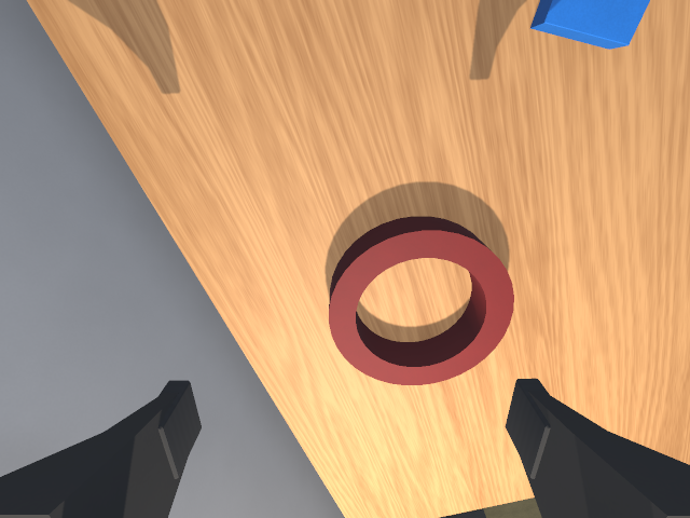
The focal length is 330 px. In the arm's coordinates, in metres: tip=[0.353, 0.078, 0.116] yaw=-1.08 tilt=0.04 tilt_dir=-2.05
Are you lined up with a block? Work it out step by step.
Block: pixel (591, 21)
Going straight down, the gripper lands at: (346, 277)
Offset right in the picture ≈ 0.107 m
Offset up in the picture ≈ 0.116 m
Picture right, in the arm's axes = (cos(yaw), sin(yaw)) = (cos(-1.08), sin(-1.08)) = (0.471, -0.882)
Picture up, in the arm's axes = (-sin(yaw), cos(yaw)) = (0.882, 0.471)
Move = offset right · picture right + offset up · picture up = 0.107 · (0.471, -0.882) + 0.116 · (0.882, 0.471) = (0.153, -0.040) m
New position = tip + move = (0.353, 0.078) + (0.153, -0.040) = (0.506, 0.038) m
Distance to move = √(0.153² + (-0.040)²) = 0.158 m
Lined up (within 0.02 m)? 0.158 ≥ 0.02, so no
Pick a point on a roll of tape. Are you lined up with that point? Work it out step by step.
Roll of tape: pixel (443, 346)
Going straight down, the gripper lands at: (346, 277)
Offset right in the picture ≈ 0.063 m
Offset up in the picture ≈ -0.060 m
Picture right, in the arm's axes = (cos(yaw), sin(yaw)) = (cos(-1.08), sin(-1.08)) = (0.471, -0.882)
Picture up, in the arm's axes = (-sin(yaw), cos(yaw)) = (0.882, 0.471)
Move = offset right · picture right + offset up · picture up = 0.063 · (0.471, -0.882) + (-0.060) · (0.882, 0.471) = (-0.023, -0.084) m
New position = tip + move = (0.353, 0.078) + (-0.023, -0.084) = (0.330, -0.006) m
Distance to move = √((-0.023)² + (-0.084)²) = 0.087 m
Lined up (within 0.02 m)? 0.087 ≥ 0.02, so no
